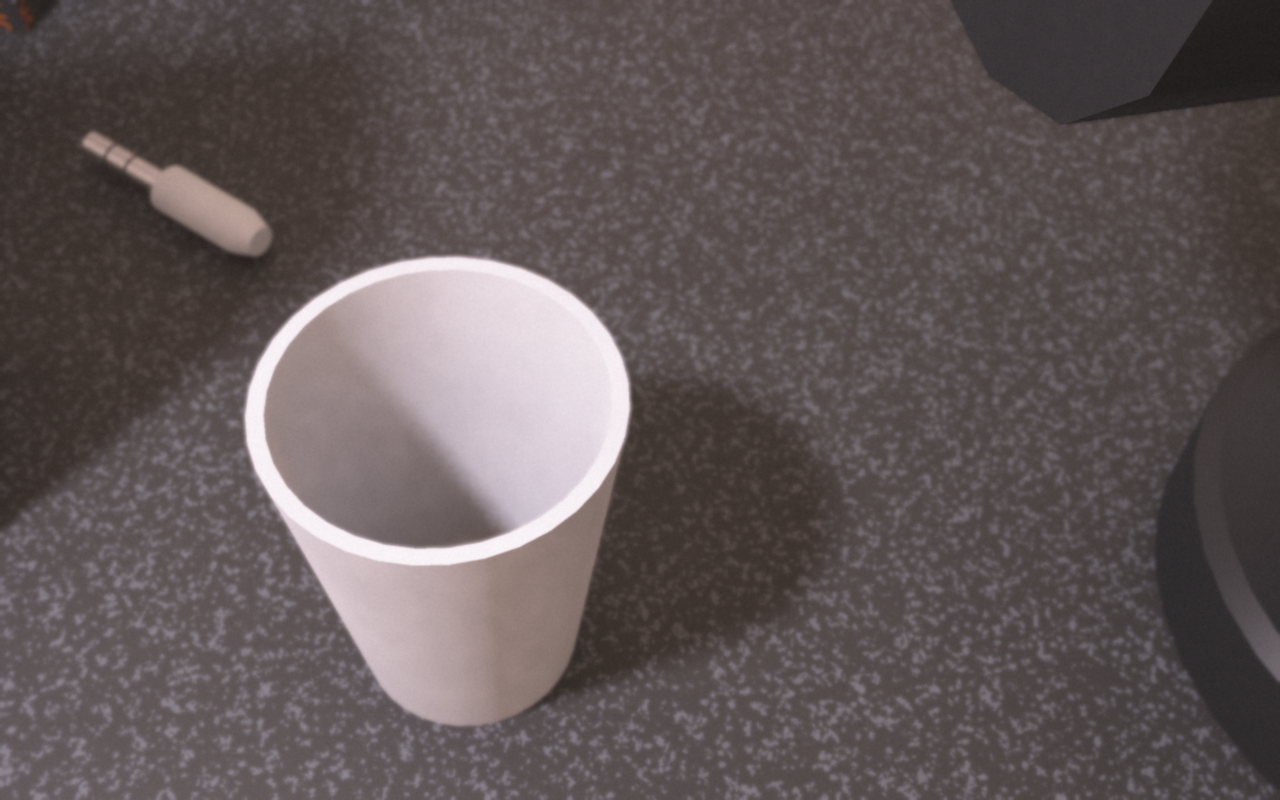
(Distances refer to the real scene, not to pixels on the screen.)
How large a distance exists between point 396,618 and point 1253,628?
0.168 metres

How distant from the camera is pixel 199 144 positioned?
40.9cm

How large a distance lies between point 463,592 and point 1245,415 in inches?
7.05

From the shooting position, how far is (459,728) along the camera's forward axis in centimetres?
30.9

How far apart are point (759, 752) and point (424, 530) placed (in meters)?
0.087

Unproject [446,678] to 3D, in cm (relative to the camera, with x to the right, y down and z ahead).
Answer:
(-3.7, 5.4, 28.3)

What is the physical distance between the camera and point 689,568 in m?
0.333

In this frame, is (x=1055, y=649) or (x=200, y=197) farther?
(x=200, y=197)

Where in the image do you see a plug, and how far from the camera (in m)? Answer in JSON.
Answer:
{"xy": [188, 199], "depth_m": 0.381}

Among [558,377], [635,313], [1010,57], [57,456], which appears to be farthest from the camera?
[635,313]

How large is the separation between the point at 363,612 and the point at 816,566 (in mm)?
115

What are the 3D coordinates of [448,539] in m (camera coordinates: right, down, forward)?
(-0.043, 0.031, 0.330)

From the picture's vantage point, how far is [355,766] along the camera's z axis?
0.303 m

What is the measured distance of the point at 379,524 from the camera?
0.312 meters

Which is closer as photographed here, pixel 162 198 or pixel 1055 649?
pixel 1055 649

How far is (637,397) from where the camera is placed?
1.186 feet

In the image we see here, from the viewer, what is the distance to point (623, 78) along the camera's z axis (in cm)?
43.0

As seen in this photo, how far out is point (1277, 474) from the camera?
0.310 metres
